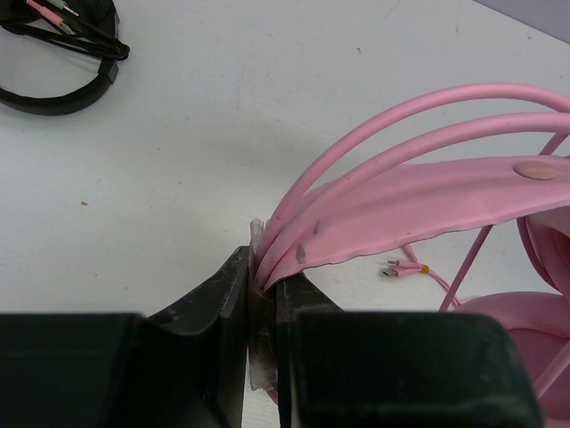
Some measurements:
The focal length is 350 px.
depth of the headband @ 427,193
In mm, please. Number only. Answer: 104
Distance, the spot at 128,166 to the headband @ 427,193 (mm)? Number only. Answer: 371
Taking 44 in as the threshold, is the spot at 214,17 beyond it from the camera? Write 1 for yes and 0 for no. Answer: 0
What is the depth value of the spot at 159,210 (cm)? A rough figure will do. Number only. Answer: 40
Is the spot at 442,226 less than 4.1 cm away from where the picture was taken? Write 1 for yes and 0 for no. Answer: 0
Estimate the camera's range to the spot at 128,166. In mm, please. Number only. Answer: 401
